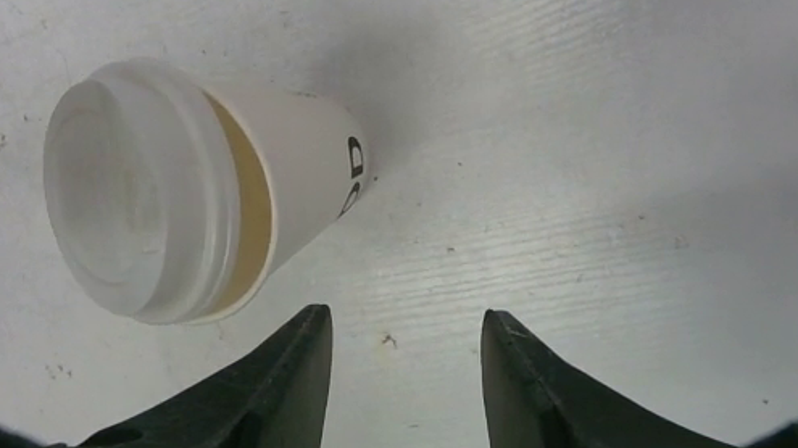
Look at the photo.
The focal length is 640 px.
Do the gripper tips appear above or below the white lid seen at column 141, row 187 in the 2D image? Below.
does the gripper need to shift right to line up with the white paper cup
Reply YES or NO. NO.
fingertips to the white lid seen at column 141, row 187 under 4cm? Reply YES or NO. NO.
